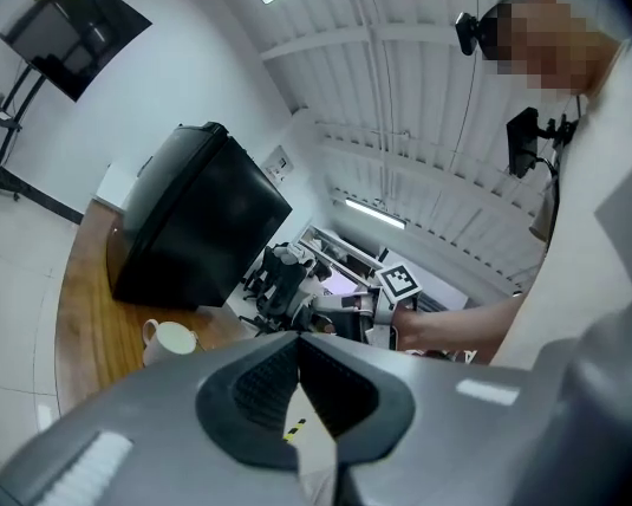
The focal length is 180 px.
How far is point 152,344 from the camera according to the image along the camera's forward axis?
0.731 ft

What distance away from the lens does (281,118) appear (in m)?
2.048

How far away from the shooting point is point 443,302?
3573mm

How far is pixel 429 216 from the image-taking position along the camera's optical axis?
2824 mm

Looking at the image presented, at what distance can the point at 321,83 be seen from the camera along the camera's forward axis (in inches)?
66.32

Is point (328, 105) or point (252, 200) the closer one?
point (252, 200)

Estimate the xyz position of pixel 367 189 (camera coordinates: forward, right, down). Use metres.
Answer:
(3.330, 1.026, -1.221)

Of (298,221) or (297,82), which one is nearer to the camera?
(297,82)

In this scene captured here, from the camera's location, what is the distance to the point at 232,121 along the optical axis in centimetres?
158.6

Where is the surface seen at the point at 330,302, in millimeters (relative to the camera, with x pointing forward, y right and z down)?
(307, 25, 86)

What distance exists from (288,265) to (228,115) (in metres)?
1.832

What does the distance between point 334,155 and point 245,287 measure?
114.41 inches

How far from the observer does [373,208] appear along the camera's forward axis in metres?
2.951

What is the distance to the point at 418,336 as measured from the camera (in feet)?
0.903

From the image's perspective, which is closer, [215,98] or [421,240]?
[215,98]

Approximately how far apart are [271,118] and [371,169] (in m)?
1.724

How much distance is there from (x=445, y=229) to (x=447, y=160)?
1.494m

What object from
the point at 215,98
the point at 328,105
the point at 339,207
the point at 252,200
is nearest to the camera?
the point at 252,200

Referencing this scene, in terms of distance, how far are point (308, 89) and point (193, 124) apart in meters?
1.563

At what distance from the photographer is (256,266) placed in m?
3.140

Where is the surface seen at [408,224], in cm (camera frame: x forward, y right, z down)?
(339.4, 185.0, -56.6)

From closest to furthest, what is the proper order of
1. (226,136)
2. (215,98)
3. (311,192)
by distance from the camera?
(226,136), (215,98), (311,192)

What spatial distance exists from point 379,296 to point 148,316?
1.756 ft
